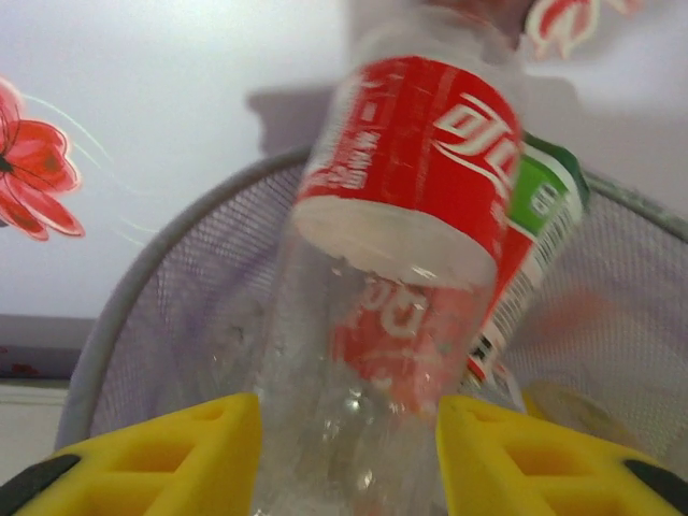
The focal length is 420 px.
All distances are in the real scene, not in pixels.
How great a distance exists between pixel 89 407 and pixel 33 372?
35.4 cm

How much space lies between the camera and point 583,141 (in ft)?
0.780

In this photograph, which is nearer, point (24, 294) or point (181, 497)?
point (181, 497)

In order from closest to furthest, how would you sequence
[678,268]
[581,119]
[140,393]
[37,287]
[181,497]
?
[181,497] → [140,393] → [678,268] → [581,119] → [37,287]

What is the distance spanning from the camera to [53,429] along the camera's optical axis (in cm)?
27.5

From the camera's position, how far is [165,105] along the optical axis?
0.695 ft

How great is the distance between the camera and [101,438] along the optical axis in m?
0.070

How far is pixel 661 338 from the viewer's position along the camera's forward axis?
0.204 m

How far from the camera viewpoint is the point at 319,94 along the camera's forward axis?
21.1 centimetres

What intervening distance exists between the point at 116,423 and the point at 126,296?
3.8 cm

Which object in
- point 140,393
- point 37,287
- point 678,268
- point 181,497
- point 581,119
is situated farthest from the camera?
point 37,287

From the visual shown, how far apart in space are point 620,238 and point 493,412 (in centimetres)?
17.8

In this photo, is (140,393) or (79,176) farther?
(79,176)

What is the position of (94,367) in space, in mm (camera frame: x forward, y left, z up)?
(119, 71, -31)

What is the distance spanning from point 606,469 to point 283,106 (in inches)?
7.91

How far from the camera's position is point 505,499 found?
0.057 metres

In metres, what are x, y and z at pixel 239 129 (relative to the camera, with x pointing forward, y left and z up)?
(0.224, 0.056, 0.068)

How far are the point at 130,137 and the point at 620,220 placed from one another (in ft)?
0.842

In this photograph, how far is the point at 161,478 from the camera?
60mm

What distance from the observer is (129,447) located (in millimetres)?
69

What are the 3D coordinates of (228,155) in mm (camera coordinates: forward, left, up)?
(235, 64, 57)

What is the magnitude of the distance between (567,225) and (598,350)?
109mm

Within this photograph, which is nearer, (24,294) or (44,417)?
(44,417)
